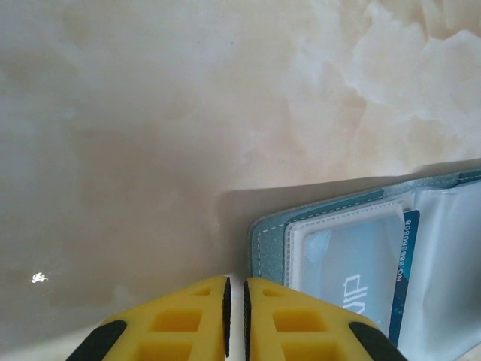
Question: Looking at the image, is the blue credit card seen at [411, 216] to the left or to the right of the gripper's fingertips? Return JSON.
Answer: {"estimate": "right"}

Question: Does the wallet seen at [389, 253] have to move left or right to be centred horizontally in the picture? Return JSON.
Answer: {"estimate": "left"}

